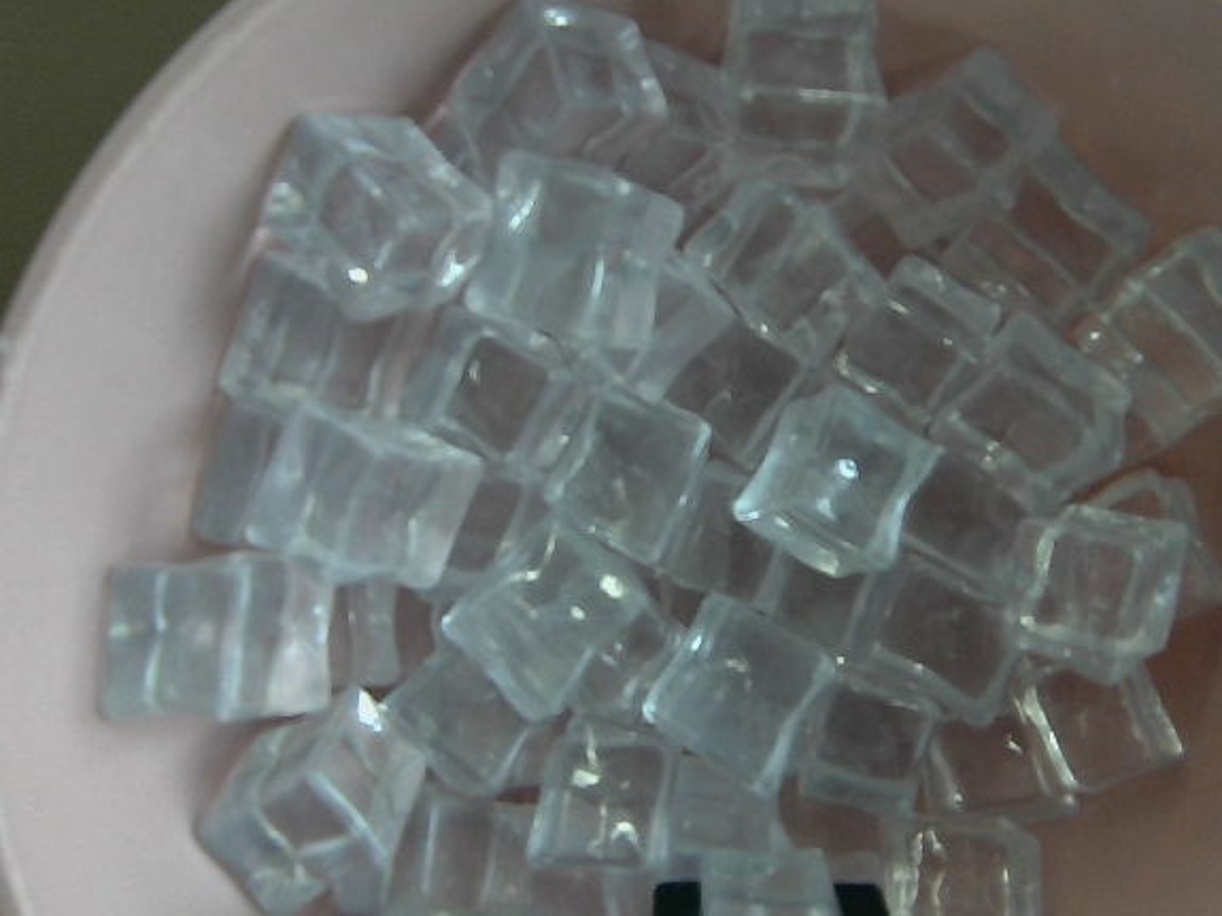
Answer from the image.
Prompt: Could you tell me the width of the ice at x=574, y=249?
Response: 1.0 inches

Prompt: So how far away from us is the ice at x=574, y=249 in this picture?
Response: 5.8 inches

